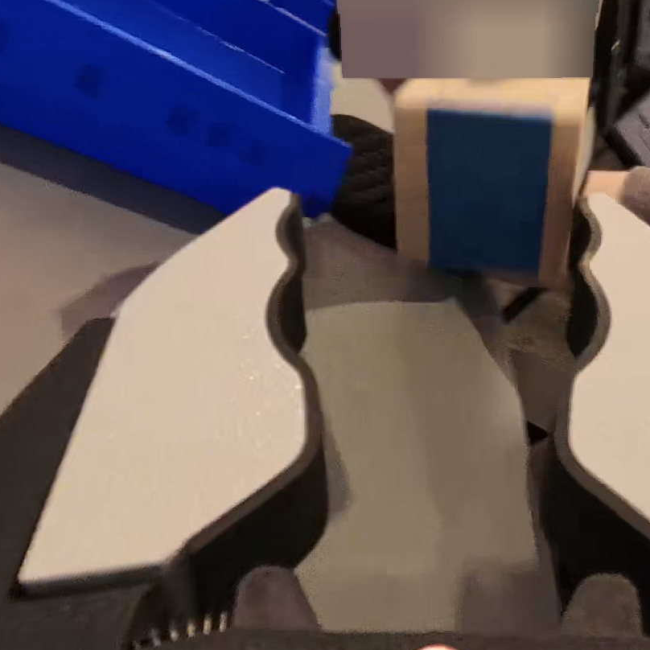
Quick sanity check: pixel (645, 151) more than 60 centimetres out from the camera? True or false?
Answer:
True.
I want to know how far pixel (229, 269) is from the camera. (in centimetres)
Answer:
10.5 centimetres.
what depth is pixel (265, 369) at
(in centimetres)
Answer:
8.7 centimetres.
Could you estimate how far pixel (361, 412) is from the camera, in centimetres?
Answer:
41.6 centimetres.
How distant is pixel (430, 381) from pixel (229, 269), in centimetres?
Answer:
37.0 centimetres.
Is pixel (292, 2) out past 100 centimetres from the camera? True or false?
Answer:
False.
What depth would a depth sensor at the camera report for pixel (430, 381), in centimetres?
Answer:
45.9 centimetres.
